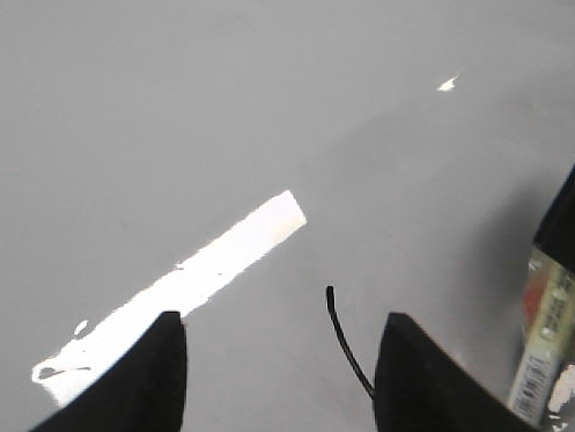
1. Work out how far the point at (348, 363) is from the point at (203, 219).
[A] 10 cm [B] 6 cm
A
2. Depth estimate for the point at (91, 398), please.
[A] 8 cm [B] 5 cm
A
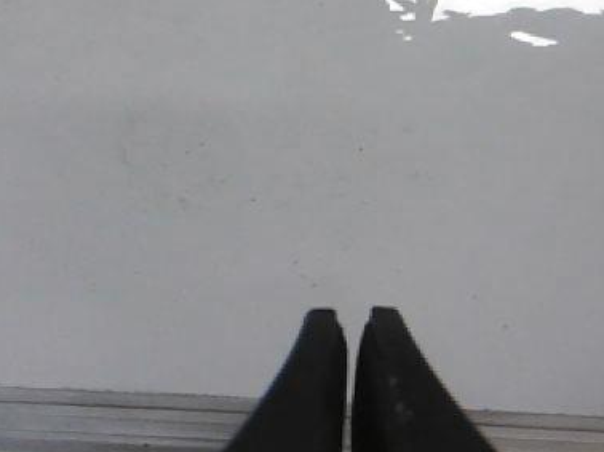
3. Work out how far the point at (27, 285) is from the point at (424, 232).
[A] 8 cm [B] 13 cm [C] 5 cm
A
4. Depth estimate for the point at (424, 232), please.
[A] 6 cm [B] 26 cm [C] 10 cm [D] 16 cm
D
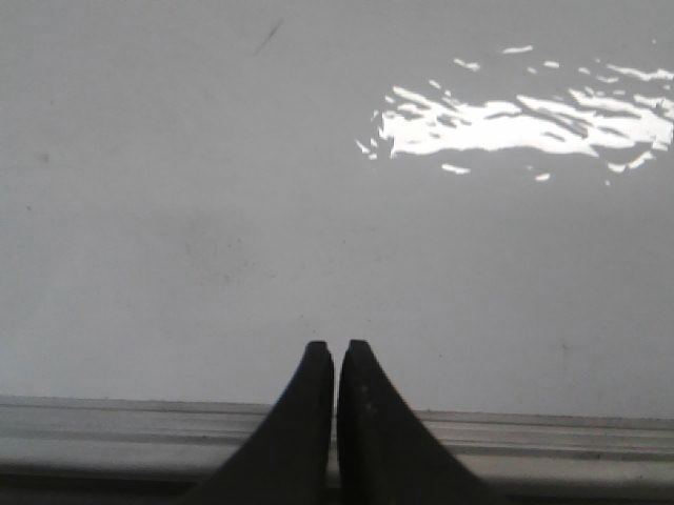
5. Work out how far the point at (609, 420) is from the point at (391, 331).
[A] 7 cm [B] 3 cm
A
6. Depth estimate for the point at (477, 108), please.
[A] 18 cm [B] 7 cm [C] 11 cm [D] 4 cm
A
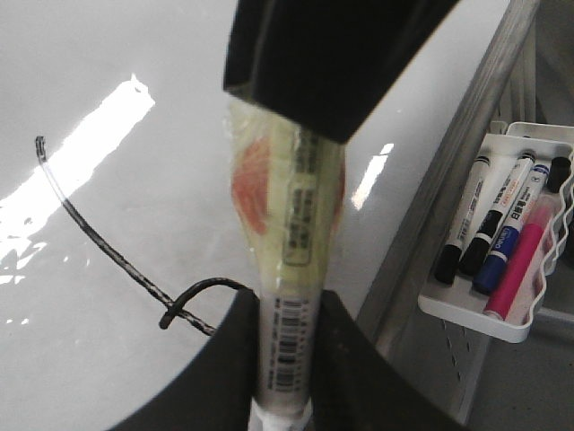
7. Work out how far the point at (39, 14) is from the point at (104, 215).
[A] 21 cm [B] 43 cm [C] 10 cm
C
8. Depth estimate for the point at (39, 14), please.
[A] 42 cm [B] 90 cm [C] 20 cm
C
